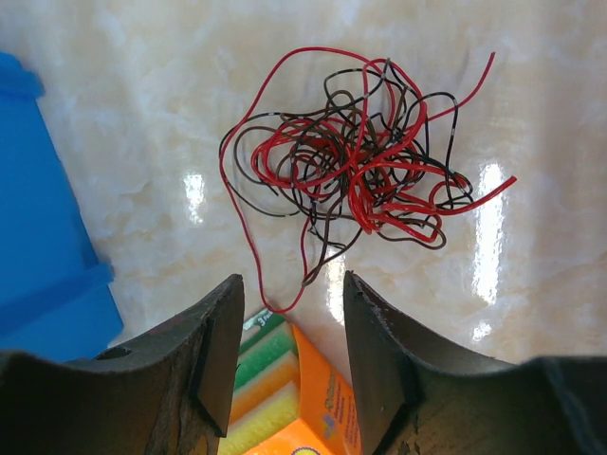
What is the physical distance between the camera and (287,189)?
0.775ft

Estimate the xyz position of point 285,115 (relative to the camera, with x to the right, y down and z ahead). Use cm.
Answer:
(-1.1, -7.0, 22.5)

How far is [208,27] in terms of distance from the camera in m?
0.224

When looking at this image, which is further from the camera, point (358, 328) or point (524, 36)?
point (524, 36)

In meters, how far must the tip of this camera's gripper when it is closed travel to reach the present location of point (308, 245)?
0.093

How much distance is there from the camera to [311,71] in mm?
219

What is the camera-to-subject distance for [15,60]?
0.810 feet

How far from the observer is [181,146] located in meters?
0.243

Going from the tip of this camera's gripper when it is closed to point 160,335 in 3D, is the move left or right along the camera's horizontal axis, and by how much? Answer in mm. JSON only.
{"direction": "left", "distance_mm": 29}

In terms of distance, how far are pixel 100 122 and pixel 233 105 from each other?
0.097 meters

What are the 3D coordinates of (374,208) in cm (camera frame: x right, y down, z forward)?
(4.0, -1.3, 20.8)

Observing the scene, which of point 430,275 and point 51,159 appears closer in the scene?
point 430,275

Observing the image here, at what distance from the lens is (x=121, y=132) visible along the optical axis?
0.816ft

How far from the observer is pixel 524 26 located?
0.194m

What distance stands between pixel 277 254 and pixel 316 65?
11.9cm

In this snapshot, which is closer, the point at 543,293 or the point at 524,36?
the point at 524,36

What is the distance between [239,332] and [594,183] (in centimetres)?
20.8

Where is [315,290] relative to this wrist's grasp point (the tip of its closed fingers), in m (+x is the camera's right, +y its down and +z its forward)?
(0.012, 0.020, 0.098)

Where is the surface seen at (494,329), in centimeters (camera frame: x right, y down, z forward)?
(12.0, 6.2, 23.1)

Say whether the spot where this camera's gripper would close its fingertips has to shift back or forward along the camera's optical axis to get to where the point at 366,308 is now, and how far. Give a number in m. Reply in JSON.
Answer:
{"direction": "back", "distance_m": 0.046}

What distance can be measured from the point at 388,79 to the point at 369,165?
58 millimetres

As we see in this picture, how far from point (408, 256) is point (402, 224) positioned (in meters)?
0.030

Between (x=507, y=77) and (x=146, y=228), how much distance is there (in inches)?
9.62

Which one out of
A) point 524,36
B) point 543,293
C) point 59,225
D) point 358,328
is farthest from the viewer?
point 59,225

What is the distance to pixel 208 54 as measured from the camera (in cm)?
22.7

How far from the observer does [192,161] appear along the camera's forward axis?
244 mm

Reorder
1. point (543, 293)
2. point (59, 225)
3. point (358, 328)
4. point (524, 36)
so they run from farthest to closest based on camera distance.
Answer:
1. point (59, 225)
2. point (543, 293)
3. point (524, 36)
4. point (358, 328)
